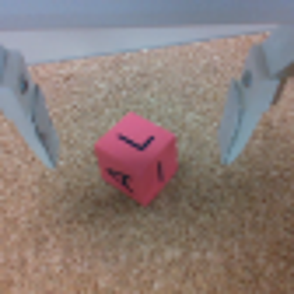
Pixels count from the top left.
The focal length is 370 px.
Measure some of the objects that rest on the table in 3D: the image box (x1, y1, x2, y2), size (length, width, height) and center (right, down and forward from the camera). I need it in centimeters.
1. pink letter cube: [94, 112, 178, 206]; [3.6, 3.6, 3.7]; [-0.5, 0.9, 22.2] cm

